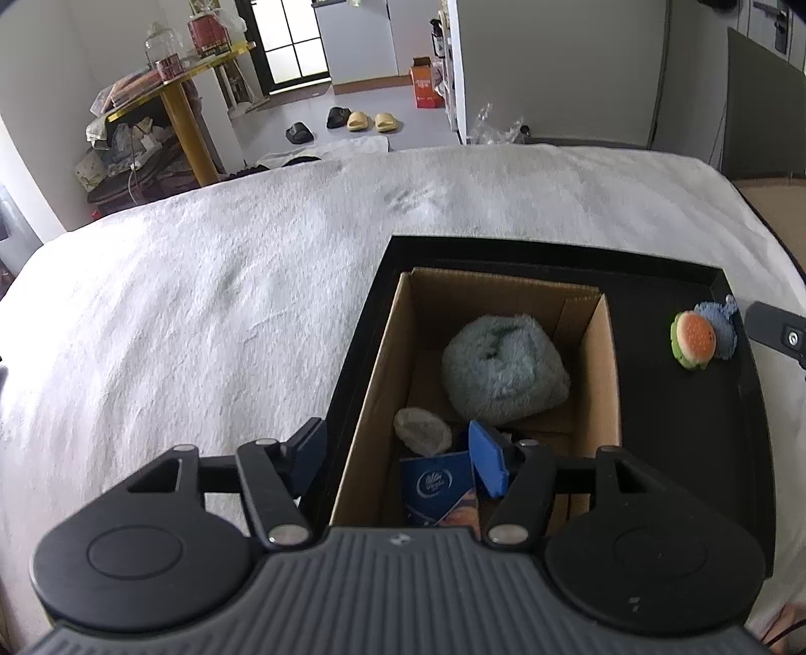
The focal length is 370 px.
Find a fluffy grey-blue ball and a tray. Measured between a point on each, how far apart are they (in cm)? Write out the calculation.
Fluffy grey-blue ball: pixel (502, 367), depth ≈ 23.7 cm
Tray: pixel (698, 426), depth ≈ 24.3 cm
Offset in the image plane ≈ 20.4 cm
Depth offset = 24.3 - 23.7 = 0.6 cm
Distance = √(offset in the image plane² + depth offset²) = √(20.4² + 0.6²) = 20.4 cm
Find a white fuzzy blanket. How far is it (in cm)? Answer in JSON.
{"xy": [200, 317], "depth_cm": 42.2}
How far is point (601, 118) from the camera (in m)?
1.216
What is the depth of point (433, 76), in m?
1.604
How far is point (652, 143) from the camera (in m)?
1.253
